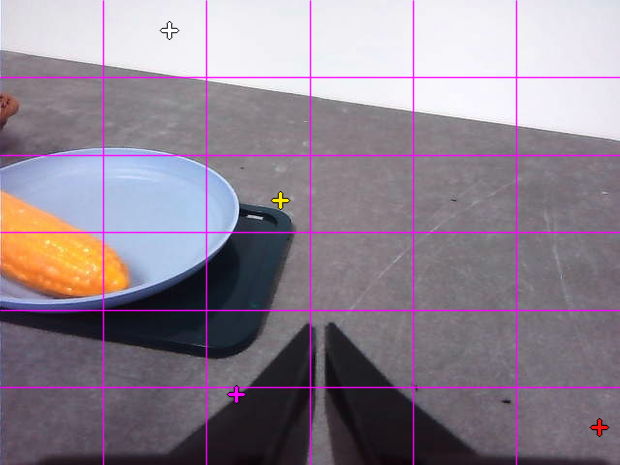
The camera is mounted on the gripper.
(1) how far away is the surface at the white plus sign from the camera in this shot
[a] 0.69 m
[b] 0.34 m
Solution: a
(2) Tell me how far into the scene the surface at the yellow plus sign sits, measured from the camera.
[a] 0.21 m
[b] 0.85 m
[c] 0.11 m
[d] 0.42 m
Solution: d
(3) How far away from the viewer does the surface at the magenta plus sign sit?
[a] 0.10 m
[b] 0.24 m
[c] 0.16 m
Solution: b
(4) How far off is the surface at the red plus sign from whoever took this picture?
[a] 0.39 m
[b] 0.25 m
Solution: b
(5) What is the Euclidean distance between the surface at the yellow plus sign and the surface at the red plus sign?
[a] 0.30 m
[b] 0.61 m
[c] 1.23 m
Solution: a
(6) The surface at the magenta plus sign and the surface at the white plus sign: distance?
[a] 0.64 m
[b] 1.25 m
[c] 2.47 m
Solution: a
